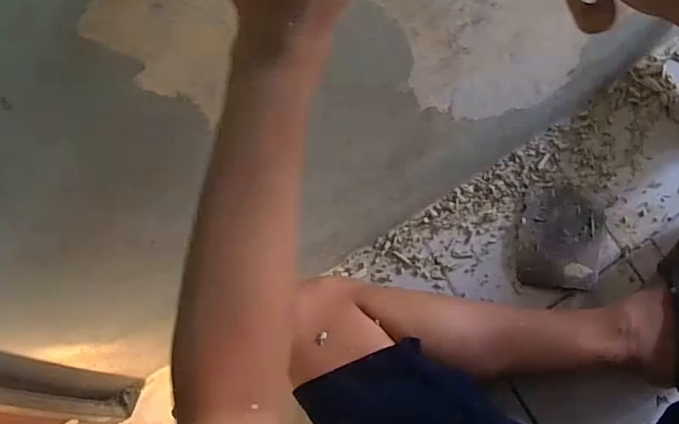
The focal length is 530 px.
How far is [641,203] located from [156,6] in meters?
0.61

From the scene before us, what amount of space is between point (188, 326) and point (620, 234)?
54.4 centimetres

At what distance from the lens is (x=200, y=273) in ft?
1.01

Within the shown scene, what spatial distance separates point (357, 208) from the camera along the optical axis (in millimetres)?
661

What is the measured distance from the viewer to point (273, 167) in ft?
0.97

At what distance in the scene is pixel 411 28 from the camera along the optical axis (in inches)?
17.07

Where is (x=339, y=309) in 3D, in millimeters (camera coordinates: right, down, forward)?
(-2, 110, 585)

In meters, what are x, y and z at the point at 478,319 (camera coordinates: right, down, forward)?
(0.150, 0.120, 0.555)

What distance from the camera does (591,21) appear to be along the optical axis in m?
0.26

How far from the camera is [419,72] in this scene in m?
0.49

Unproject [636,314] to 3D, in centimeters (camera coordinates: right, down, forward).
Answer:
(32.9, 12.4, 51.4)

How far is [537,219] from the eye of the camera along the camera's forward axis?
2.160 feet

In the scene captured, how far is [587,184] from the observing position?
65.0cm

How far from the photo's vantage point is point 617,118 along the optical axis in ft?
2.17

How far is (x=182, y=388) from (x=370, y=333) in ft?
0.92
